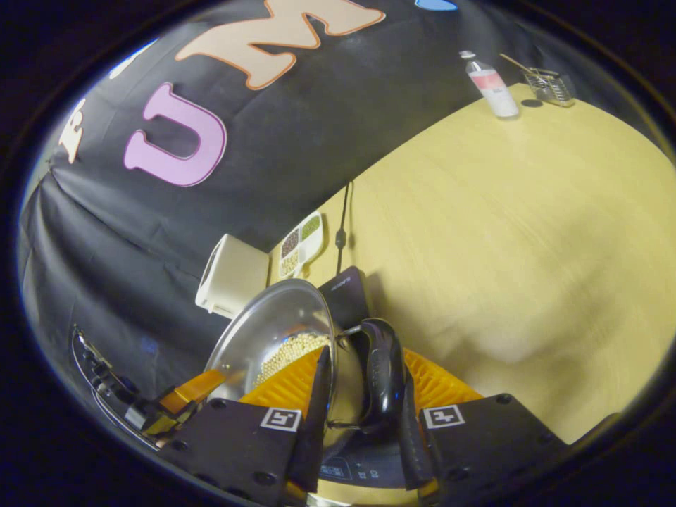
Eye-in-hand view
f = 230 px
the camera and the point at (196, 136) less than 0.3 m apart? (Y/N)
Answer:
N
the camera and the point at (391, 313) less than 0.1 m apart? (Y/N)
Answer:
N
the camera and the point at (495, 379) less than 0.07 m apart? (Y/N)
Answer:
N
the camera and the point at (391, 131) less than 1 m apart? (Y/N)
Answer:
Y
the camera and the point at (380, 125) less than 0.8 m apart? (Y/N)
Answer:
Y
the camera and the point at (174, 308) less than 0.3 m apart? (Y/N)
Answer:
N
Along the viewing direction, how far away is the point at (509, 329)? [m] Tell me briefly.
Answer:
It's roughly 0.163 m from the lens.
